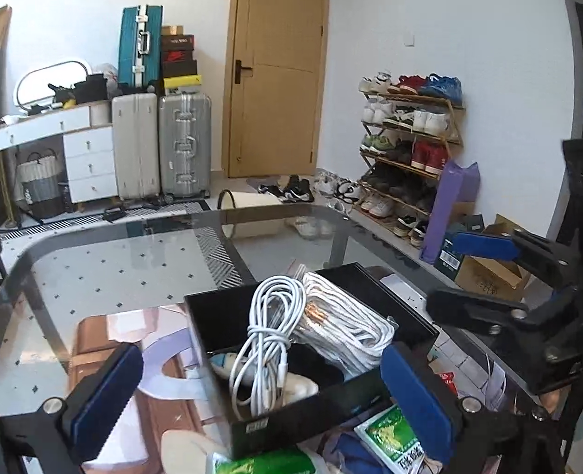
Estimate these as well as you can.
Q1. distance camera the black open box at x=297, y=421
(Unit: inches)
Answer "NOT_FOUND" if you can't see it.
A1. 5.8in

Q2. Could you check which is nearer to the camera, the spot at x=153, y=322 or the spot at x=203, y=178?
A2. The spot at x=153, y=322

